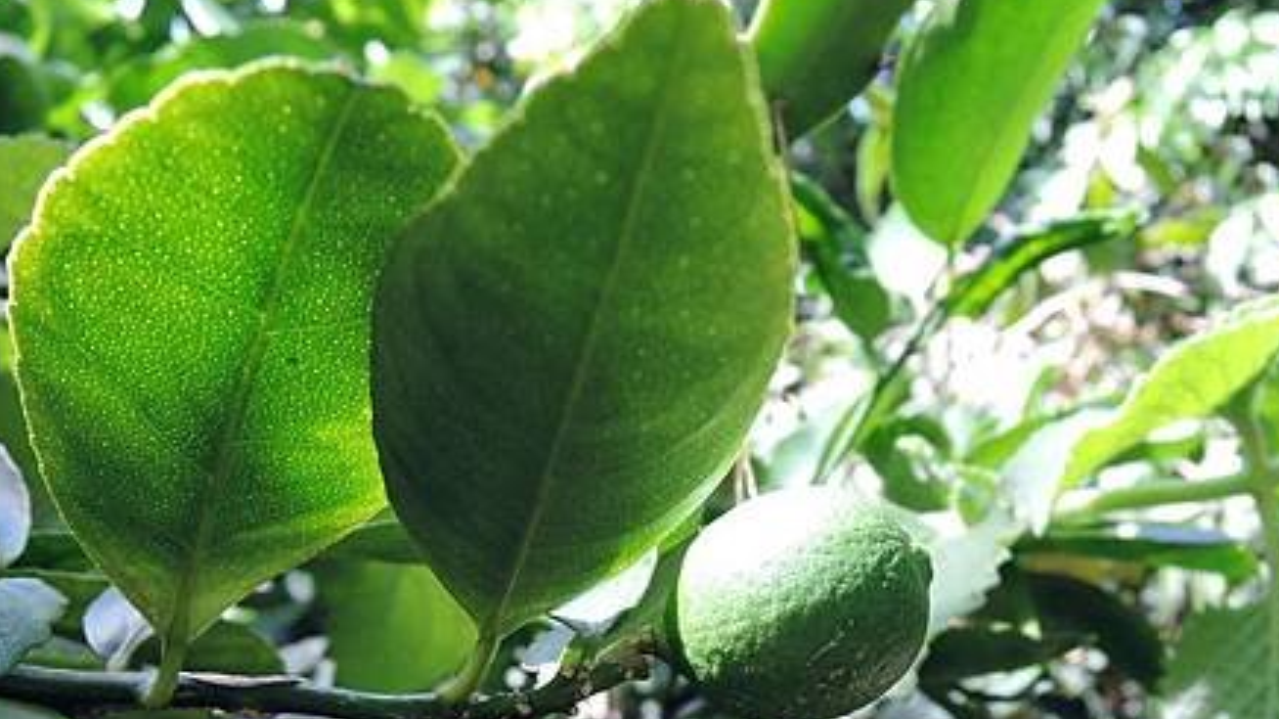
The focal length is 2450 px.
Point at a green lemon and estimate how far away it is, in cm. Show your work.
Location: (802, 606)
Opposite edges: (679, 652), (928, 559)
Size in the image = √((928 − 679)² + (652 − 559)²) = 266 px
Real size ≈ 3.7 cm
Depth = focal length × real size / size in the image = 2450 × 3.7 / 266 = 34.1 cm
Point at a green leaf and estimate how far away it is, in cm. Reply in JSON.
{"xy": [585, 321], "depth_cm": 30.5}
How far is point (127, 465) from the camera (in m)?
0.341
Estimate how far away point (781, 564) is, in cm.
34.0
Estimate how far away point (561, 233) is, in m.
0.296
